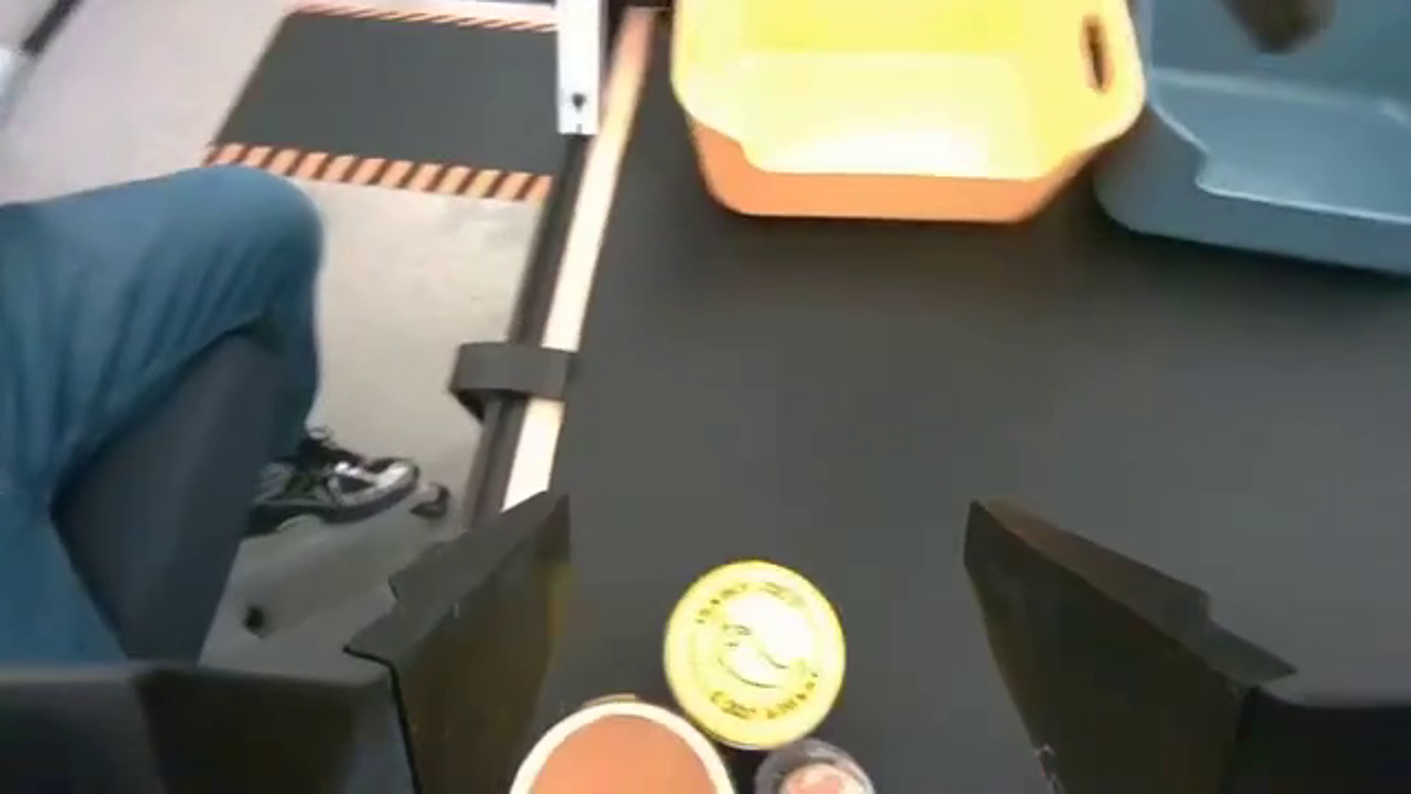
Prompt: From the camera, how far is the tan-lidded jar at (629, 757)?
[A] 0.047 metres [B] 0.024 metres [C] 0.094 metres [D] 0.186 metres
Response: D

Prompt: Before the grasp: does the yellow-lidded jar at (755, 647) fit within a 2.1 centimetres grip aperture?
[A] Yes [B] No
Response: B

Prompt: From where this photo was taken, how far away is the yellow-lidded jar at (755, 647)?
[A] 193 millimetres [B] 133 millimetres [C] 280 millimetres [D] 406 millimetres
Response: A

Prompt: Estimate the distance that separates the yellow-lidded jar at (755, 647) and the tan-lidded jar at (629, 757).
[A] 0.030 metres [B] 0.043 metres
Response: B

